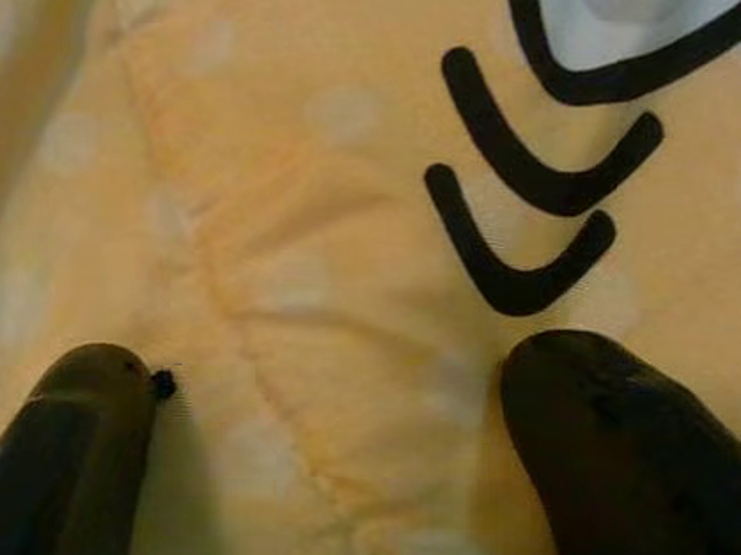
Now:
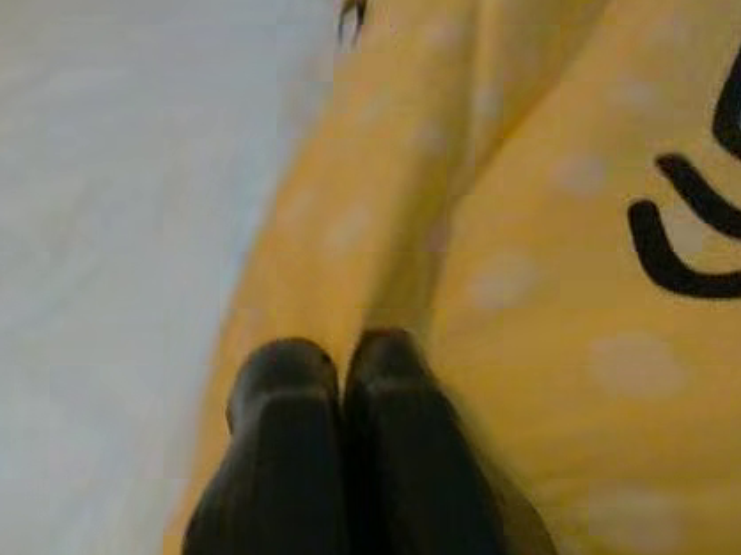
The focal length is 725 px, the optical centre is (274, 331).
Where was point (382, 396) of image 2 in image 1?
on the gripper
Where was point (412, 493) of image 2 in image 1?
on the gripper
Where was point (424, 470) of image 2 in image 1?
on the gripper
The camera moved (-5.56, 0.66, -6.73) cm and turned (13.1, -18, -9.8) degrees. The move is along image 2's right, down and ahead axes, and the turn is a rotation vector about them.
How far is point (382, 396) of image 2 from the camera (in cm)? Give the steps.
In image 1: it moves with the camera, so can't triangulate
Estimated depth: about 8.0 cm
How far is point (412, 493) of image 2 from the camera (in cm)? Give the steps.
In image 1: it moves with the camera, so can't triangulate
Estimated depth: about 6.6 cm
